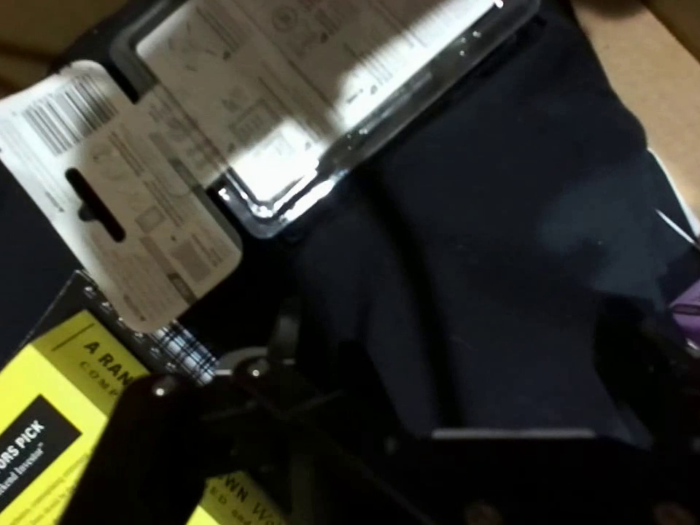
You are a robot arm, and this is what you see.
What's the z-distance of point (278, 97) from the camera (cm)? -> 18.5 centimeters from the camera.
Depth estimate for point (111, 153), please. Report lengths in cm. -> Roughly 17.7 centimeters.
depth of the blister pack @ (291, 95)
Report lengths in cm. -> It's about 18.4 centimeters away.
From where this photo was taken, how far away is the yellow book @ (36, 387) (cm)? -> The depth is 18.3 centimeters.
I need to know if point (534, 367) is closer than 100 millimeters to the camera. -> No
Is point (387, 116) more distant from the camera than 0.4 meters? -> No
